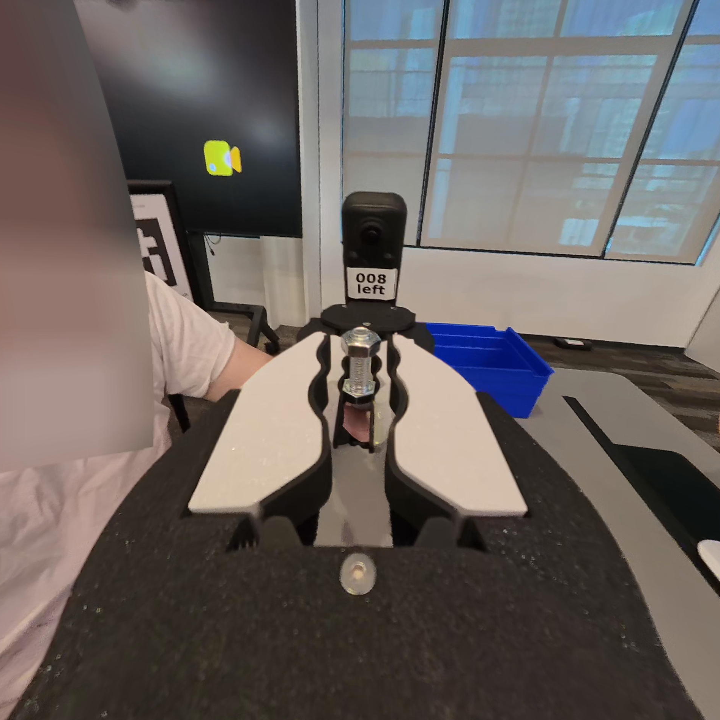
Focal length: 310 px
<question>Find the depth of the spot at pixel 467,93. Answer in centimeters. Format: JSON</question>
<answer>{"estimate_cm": 228.5}</answer>
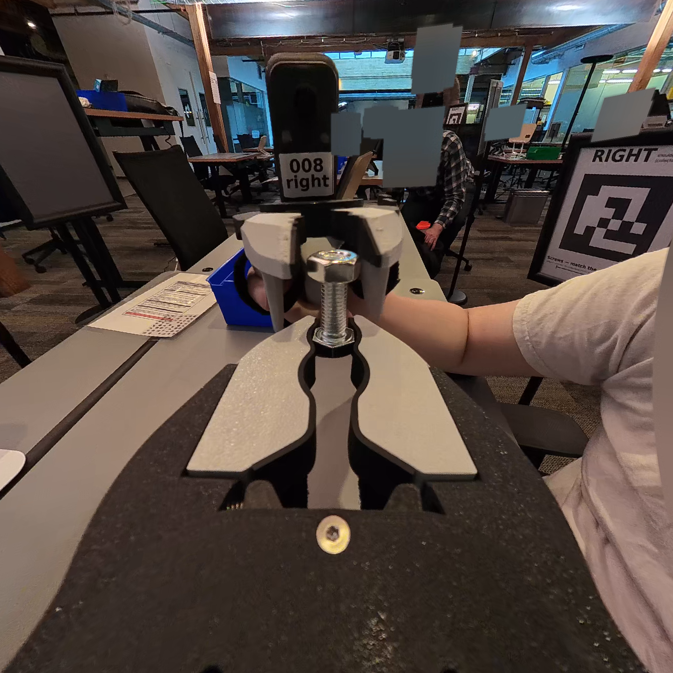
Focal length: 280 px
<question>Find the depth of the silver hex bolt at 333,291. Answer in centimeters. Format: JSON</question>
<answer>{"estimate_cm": 9.9}</answer>
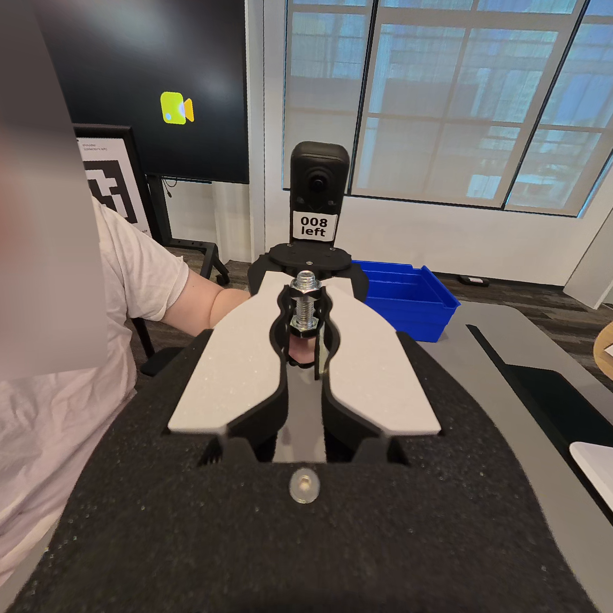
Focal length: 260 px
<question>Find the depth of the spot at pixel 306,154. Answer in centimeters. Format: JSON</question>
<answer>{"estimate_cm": 18.9}</answer>
